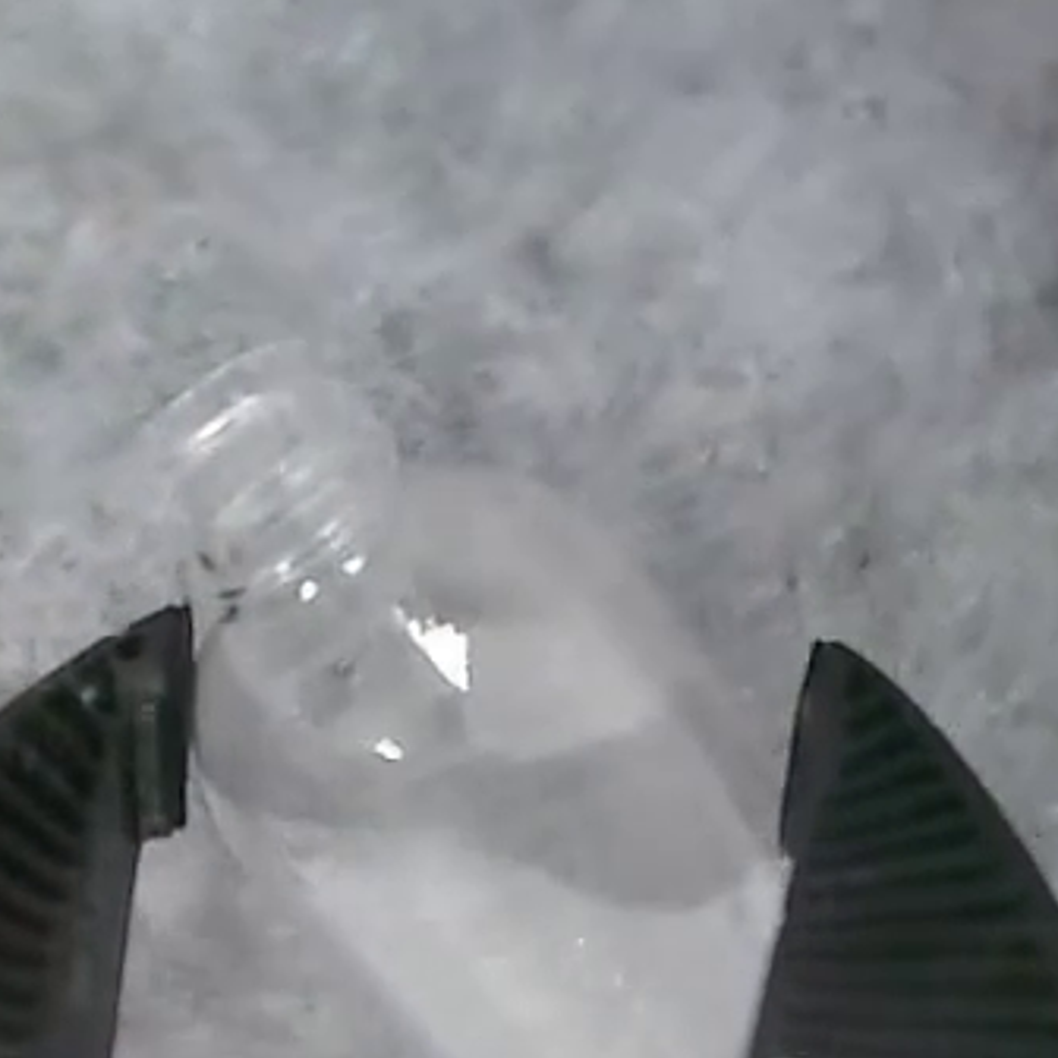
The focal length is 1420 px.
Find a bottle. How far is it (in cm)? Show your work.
Position in the image: (445, 735)
Opposite edges: (307, 907), (650, 596)
Apparent size = sqrt((650 - 307)^2 + (907 - 596)^2) = 463 px
Actual size ≈ 4.7 cm
Distance = focal length * actual size / apparent size = 1420 * 4.7 / 463 = 14.4 cm
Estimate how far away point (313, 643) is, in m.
0.13
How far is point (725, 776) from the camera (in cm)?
13.9
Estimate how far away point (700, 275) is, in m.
0.13
